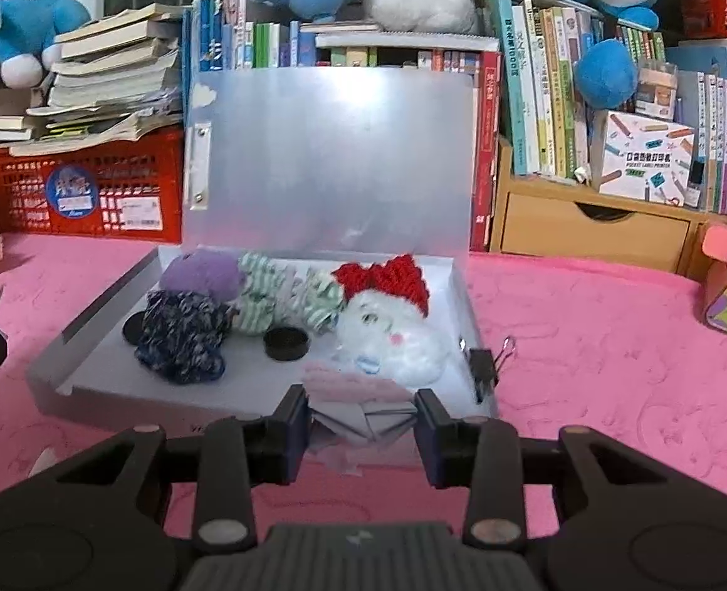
Question: what is distance of point [473, 141] to the camera
Answer: Approx. 47.3 centimetres.

Question: Work out how far point [207, 448] is from the camera's viewpoint.
Answer: Approx. 8.1 centimetres.

Question: What's the distance between point [79, 397] and point [473, 141]?
Answer: Approx. 43.5 centimetres.

Question: How far does the camera sit from point [359, 172]?
Answer: Approx. 48.8 centimetres.

Question: Length of the straight line joining point [141, 370] and point [359, 172]?
Answer: Approx. 30.1 centimetres.

